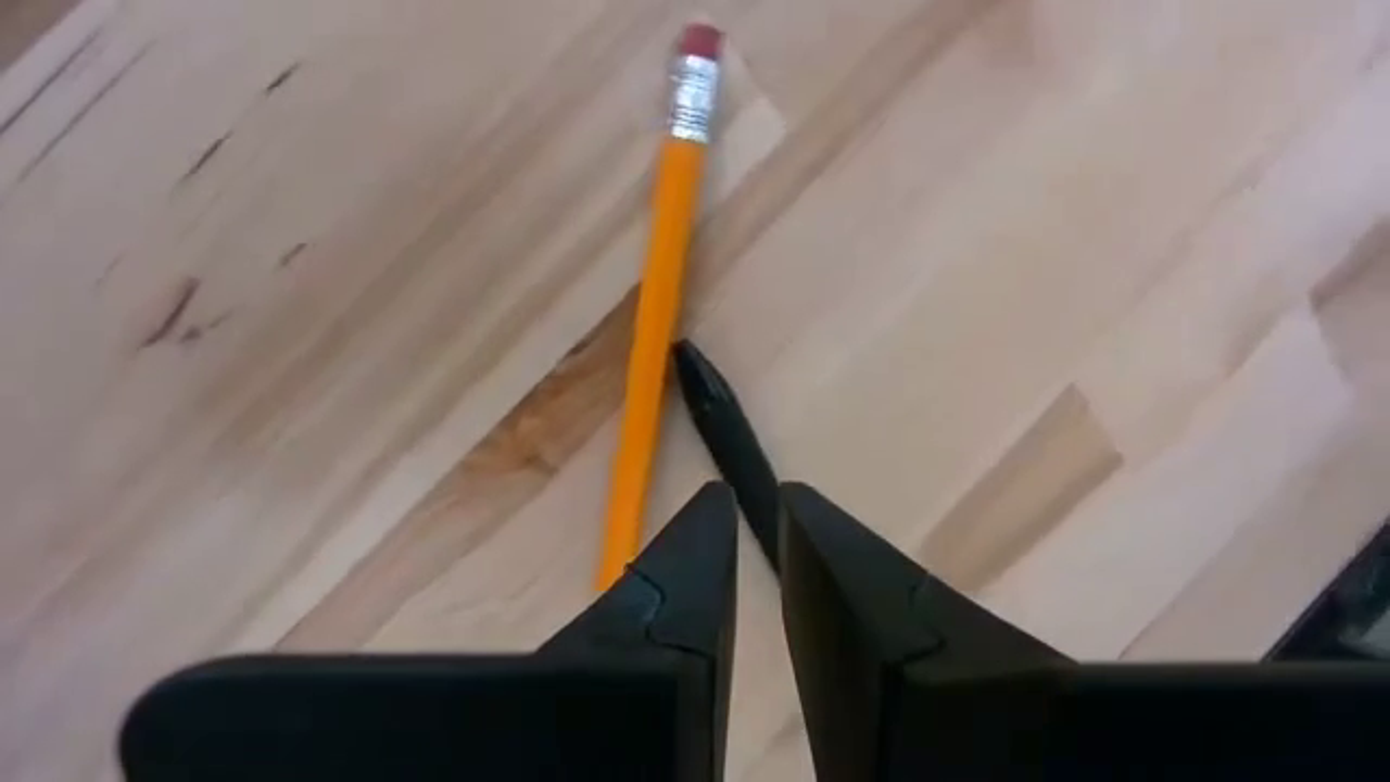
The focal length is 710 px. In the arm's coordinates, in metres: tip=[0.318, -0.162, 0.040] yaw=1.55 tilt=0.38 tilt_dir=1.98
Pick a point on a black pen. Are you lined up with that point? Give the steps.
Black pen: at (711, 402)
Spot straight below the gripper: (682, 455)
Gap right in the image ≈ 0.005 m
Gap up in the image ≈ 0.012 m
Image right, in the arm's axes = (cos(yaw), sin(yaw)) = (cos(1.55), sin(1.55)) = (0.021, 1.000)
Image up, in the arm's axes = (-sin(yaw), cos(yaw)) = (-1.000, 0.021)
Move = gap right × image right + gap up × image up = 0.005 × (0.021, 1.000) + 0.012 × (-1.000, 0.021) = (-0.012, 0.005) m
Target = tip + move = (0.318, -0.162) + (-0.012, 0.005) = (0.306, -0.157) m
Distance to move = √((-0.012)² + 0.005²) = 0.013 m
Lined up (within 0.02 m)? 0.013 < 0.02, so yes
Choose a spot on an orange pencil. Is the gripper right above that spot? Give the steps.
Orange pencil: at (698, 55)
Spot straight below the gripper: (682, 455)
Gap right in the image ≈ 0.002 m
Gap up in the image ≈ 0.077 m
Image right, in the arm's axes = (cos(yaw), sin(yaw)) = (cos(1.55), sin(1.55)) = (0.021, 1.000)
Image up, in the arm's axes = (-sin(yaw), cos(yaw)) = (-1.000, 0.021)
Move = gap right × image right + gap up × image up = 0.002 × (0.021, 1.000) + 0.077 × (-1.000, 0.021) = (-0.077, 0.004) m
Target = tip + move = (0.318, -0.162) + (-0.077, 0.004) = (0.241, -0.158) m
Distance to move = √((-0.077)² + 0.004²) = 0.077 m
Lined up (within 0.02 m)? 0.077 ≥ 0.02, so no
